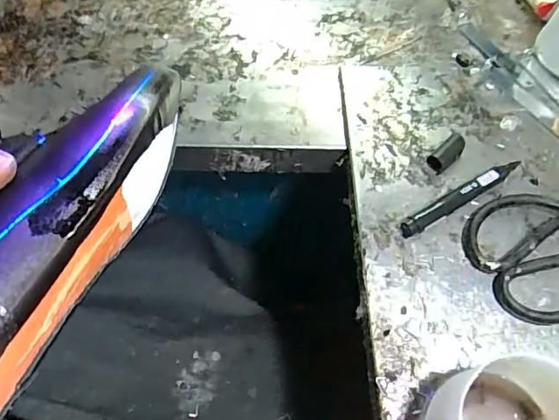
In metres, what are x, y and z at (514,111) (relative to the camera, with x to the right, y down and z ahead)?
(0.225, -0.095, 0.465)

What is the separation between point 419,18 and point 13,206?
0.47 meters

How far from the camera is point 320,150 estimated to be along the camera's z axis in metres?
0.44

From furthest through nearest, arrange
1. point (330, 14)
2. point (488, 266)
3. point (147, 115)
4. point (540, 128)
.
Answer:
point (330, 14) → point (540, 128) → point (488, 266) → point (147, 115)

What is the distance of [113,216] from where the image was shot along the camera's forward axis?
9.49 inches

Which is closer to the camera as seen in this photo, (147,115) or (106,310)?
(147,115)

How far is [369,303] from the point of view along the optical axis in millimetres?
368

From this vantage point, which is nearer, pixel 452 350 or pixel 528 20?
pixel 452 350

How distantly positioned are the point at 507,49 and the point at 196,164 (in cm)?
35.4

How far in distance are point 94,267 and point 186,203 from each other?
34.3 cm

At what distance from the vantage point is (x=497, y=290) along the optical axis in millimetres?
378

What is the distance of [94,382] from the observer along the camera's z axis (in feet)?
1.48

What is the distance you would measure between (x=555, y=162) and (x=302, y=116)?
0.23 metres

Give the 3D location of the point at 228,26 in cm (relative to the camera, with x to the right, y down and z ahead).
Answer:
(-5.4, -19.3, 51.1)

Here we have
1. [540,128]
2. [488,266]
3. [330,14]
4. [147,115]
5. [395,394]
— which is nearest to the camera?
[147,115]

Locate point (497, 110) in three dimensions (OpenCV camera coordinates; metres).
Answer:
(0.209, -0.095, 0.465)

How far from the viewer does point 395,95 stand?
18.28 inches

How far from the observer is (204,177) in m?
0.56

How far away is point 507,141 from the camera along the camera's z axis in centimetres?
44.7

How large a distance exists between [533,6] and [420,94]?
0.19 m

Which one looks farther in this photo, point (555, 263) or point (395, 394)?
point (555, 263)

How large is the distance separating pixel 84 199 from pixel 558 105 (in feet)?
1.50

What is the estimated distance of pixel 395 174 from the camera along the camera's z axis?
16.79 inches
